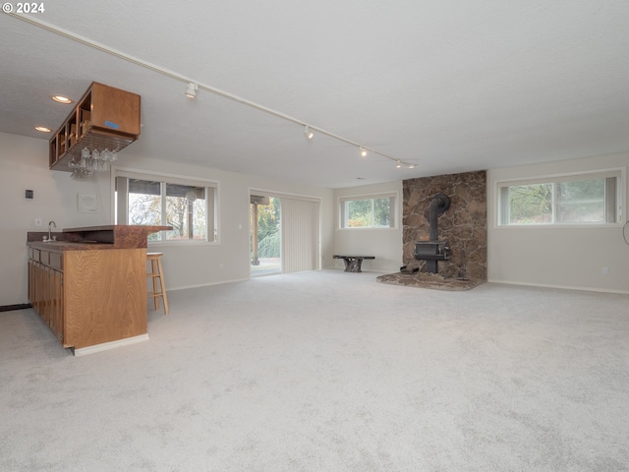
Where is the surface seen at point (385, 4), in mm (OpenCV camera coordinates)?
(413, -1341, 1789)

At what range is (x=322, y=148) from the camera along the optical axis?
15.5ft

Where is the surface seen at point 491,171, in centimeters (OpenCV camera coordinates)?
(362, -131, 630)

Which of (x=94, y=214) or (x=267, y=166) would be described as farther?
(x=267, y=166)

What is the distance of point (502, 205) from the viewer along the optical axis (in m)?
6.29

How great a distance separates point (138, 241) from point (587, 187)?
6.97 metres

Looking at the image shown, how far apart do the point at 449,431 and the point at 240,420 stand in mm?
1093

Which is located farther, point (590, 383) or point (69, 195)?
point (69, 195)

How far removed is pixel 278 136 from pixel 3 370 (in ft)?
11.4

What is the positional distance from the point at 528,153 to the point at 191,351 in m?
5.71

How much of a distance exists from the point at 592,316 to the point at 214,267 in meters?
5.84

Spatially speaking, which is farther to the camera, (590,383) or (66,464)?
(590,383)

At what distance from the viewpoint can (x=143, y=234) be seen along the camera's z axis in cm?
291

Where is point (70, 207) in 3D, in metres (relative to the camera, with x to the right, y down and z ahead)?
(-3.55, -0.41, 4.49)

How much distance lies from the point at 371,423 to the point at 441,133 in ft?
11.9

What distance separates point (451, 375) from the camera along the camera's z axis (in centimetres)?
217

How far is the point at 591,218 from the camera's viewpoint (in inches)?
212

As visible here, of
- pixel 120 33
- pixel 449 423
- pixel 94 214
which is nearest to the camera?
pixel 449 423

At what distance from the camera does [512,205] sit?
621 centimetres

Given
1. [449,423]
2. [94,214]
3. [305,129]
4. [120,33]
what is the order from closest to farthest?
[449,423], [120,33], [305,129], [94,214]

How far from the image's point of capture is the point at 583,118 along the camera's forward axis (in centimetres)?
353

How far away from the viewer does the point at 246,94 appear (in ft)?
9.61

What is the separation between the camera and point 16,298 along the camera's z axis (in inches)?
161
